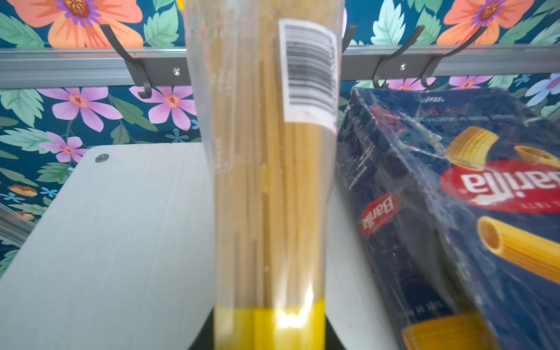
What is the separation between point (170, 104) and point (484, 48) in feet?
1.553

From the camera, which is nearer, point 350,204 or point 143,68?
point 350,204

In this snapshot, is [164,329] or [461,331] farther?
[164,329]

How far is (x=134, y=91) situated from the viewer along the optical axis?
0.280 metres

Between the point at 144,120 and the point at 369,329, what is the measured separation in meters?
0.368

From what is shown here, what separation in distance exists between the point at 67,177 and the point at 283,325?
509 mm

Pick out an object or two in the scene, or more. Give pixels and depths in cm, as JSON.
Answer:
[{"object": "shelf", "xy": [121, 227], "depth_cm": 15.7}]

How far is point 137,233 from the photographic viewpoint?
154 mm

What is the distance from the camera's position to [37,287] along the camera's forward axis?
0.420ft

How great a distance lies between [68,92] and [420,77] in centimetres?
49.1

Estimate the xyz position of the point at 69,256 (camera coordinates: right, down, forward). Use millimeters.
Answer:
(-144, 54, 141)

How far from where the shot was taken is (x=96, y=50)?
0.758ft

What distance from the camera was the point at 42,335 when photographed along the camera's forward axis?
11.3 centimetres

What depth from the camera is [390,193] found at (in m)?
0.118

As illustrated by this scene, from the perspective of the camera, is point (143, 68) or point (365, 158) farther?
point (143, 68)

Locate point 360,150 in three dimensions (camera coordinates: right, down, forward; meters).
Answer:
(0.068, -0.018, 0.144)

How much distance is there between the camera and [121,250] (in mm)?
145

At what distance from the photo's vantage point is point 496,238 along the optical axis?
3.59 inches
